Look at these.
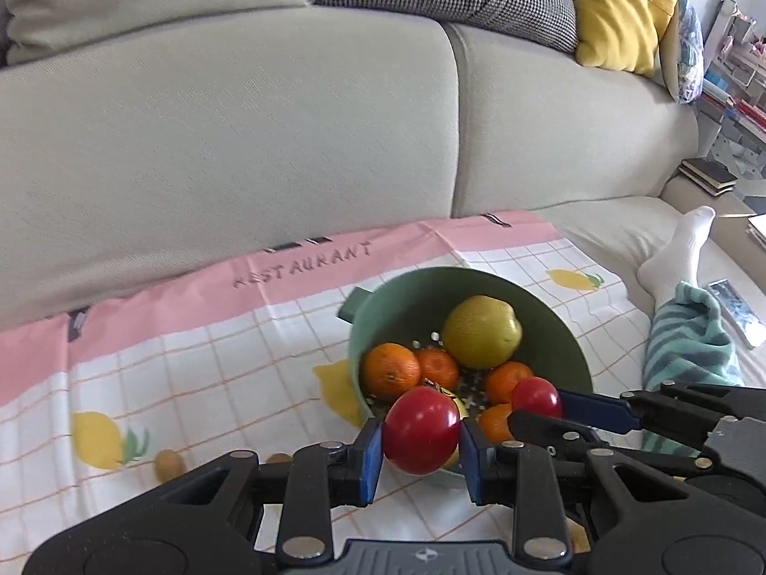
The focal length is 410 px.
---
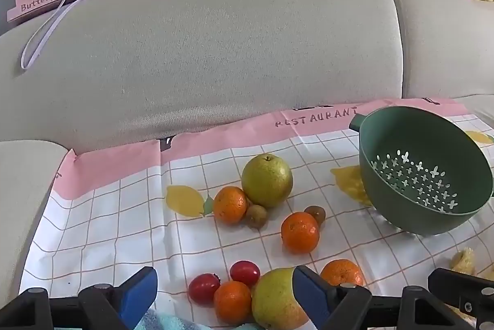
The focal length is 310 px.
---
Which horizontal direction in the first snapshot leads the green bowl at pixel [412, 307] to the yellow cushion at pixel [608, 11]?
right
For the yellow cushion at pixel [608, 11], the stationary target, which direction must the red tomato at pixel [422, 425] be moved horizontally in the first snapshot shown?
right
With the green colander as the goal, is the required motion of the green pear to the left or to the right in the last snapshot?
right
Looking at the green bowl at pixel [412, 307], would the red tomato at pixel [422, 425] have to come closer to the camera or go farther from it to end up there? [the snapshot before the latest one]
farther
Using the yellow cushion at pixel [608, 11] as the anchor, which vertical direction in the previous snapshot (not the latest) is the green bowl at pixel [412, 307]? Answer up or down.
down
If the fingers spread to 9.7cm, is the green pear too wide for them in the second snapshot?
no
